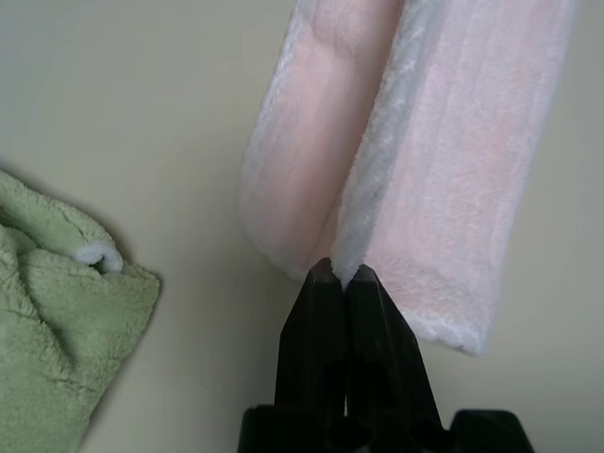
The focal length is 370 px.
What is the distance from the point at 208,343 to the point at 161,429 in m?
0.046

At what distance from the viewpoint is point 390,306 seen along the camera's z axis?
0.090 metres

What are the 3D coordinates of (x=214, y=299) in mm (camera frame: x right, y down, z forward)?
(-42, 33, 177)

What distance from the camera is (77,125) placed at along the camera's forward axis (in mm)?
195

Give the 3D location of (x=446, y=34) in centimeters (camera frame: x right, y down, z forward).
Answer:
(6.7, -9.1, 17.1)

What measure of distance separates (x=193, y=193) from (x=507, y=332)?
156mm

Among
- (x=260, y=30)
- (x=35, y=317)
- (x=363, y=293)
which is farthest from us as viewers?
(x=260, y=30)

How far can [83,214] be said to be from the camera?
0.541 ft

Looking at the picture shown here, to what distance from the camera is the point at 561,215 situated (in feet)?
0.526

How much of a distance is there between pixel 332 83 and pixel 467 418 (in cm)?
15.6

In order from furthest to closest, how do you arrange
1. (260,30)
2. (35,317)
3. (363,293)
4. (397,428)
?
(260,30) > (35,317) > (363,293) > (397,428)

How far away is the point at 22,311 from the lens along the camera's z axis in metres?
0.137

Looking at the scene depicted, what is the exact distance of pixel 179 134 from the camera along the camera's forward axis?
7.34 inches

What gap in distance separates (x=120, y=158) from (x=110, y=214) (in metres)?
0.030

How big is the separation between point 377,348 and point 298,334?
0.057ft

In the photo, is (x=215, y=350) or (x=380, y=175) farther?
(x=215, y=350)

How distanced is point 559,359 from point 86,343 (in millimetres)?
196

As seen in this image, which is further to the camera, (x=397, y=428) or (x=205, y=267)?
(x=205, y=267)

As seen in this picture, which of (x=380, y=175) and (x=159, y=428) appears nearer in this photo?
(x=380, y=175)

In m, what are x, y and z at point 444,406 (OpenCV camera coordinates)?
(0.061, 0.076, 0.160)

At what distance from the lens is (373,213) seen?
0.107 metres

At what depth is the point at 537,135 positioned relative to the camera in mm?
164

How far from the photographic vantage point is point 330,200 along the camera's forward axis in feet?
0.568
